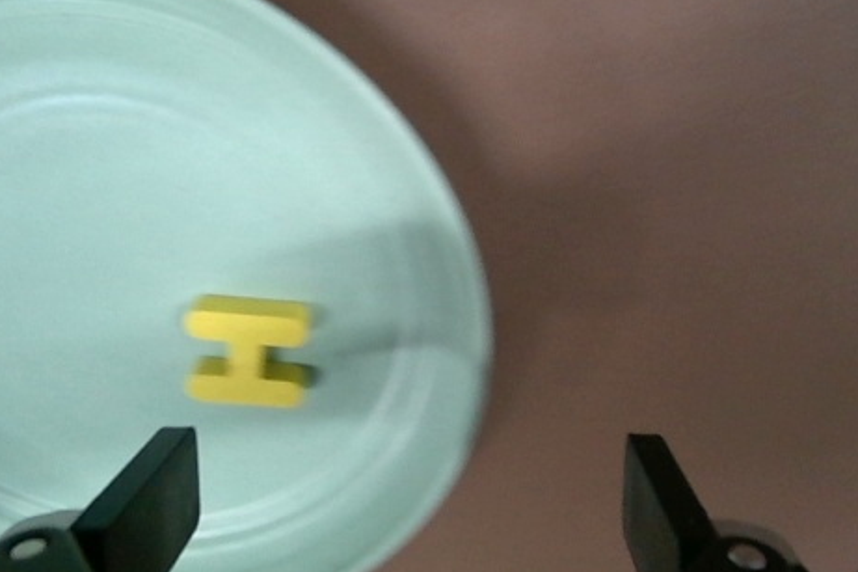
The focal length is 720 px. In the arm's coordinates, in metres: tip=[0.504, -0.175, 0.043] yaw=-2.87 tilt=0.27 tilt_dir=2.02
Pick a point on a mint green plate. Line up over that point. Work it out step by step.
Mint green plate: pixel (103, 140)
Where the gripper would land: (413, 375)
Offset right in the picture ≈ -0.076 m
Offset up in the picture ≈ 0.068 m
Picture right, in the arm's axes = (cos(yaw), sin(yaw)) = (cos(-2.87), sin(-2.87)) = (-0.963, -0.268)
Picture up, in the arm's axes = (-sin(yaw), cos(yaw)) = (0.268, -0.963)
Move = offset right × picture right + offset up × picture up = -0.076 × (-0.963, -0.268) + 0.068 × (0.268, -0.963) = (0.091, -0.045) m
Goal = tip + move = (0.504, -0.175) + (0.091, -0.045) = (0.595, -0.220) m
Length of the move = √(0.091² + (-0.045)²) = 0.102 m
Lined up to begin with (within 0.02 m)? 0.102 ≥ 0.02, so no
